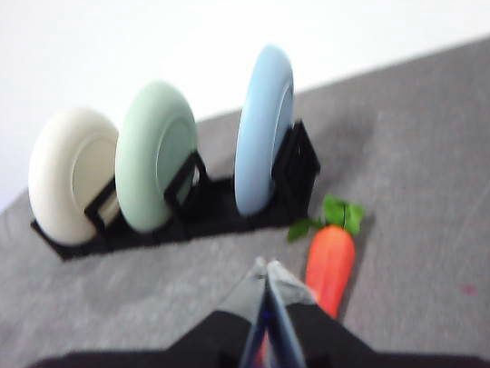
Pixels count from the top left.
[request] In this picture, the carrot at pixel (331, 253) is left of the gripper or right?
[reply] Right.
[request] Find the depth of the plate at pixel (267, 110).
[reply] 39.4 cm.
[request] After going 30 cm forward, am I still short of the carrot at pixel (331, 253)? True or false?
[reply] False.
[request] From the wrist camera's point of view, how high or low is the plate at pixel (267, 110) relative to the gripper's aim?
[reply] 0.4 cm up.
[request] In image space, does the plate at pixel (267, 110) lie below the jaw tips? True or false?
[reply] False.
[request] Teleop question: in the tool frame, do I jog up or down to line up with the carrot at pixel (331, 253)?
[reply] Down.
